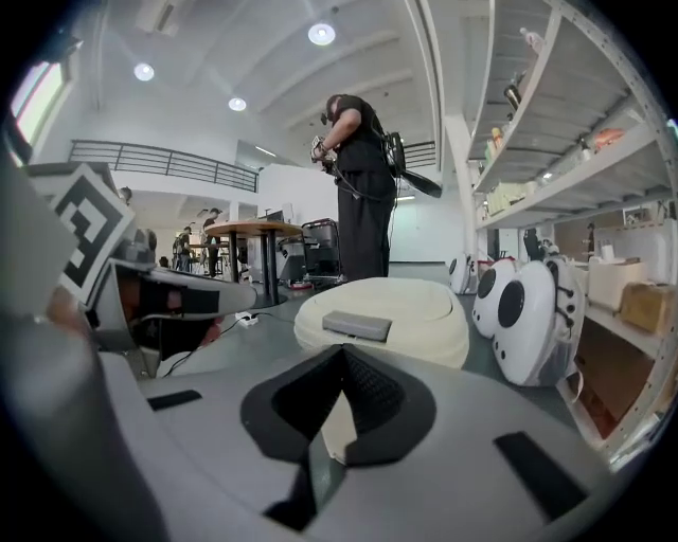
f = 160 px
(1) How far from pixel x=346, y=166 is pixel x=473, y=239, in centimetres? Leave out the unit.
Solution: 166.0
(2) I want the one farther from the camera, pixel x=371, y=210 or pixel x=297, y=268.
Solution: pixel x=297, y=268
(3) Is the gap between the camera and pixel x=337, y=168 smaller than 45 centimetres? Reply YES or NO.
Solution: NO
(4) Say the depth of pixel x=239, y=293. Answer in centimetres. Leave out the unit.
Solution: 13.7
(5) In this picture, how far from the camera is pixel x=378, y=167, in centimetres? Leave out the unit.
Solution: 78.6
